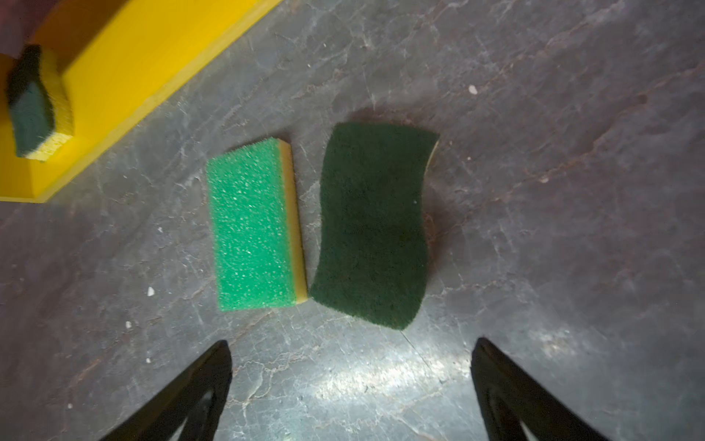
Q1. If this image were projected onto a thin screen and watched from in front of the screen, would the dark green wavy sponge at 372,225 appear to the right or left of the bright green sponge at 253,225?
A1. right

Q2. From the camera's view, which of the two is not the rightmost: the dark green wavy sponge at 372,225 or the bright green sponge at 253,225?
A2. the bright green sponge

